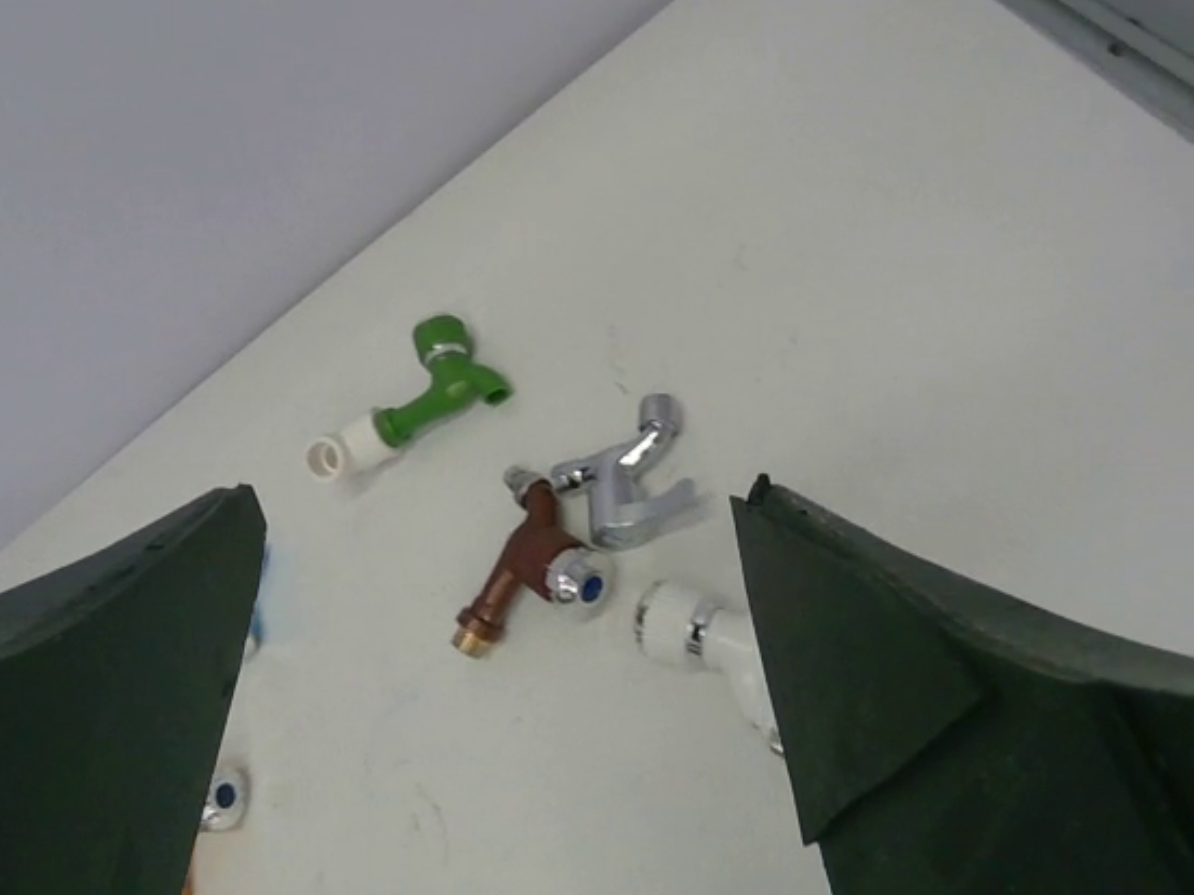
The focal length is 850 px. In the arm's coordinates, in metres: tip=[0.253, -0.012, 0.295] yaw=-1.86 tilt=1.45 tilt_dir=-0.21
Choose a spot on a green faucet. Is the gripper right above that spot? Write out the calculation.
Green faucet: at (461, 381)
Going straight down, the gripper lands at: (898, 737)
Gap right in the picture ≈ -0.215 m
Gap up in the picture ≈ 0.242 m
Picture right, in the arm's axes = (cos(yaw), sin(yaw)) = (cos(-1.86), sin(-1.86)) = (-0.285, -0.958)
Picture up, in the arm's axes = (-sin(yaw), cos(yaw)) = (0.958, -0.285)
Move = gap right * picture right + gap up * picture up = -0.215 * (-0.285, -0.958) + 0.242 * (0.958, -0.285) = (0.293, 0.137) m
New position = tip + move = (0.253, -0.012) + (0.293, 0.137) = (0.546, 0.125) m
Length of the move = sqrt(0.293^2 + 0.137^2) = 0.323 m
Lined up (within 0.02 m)? 0.323 >= 0.02, so no
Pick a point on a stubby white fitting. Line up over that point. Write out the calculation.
Stubby white fitting: at (345, 452)
Going straight down, the gripper lands at: (898, 737)
Gap right in the picture ≈ -0.306 m
Gap up in the picture ≈ 0.211 m
Picture right, in the arm's axes = (cos(yaw), sin(yaw)) = (cos(-1.86), sin(-1.86)) = (-0.285, -0.958)
Picture up, in the arm's axes = (-sin(yaw), cos(yaw)) = (0.958, -0.285)
Move = gap right * picture right + gap up * picture up = -0.306 * (-0.285, -0.958) + 0.211 * (0.958, -0.285) = (0.289, 0.233) m
New position = tip + move = (0.253, -0.012) + (0.289, 0.233) = (0.542, 0.221) m
Length of the move = sqrt(0.289^2 + 0.233^2) = 0.371 m
Lined up already (within 0.02 m)? 0.371 >= 0.02, so no
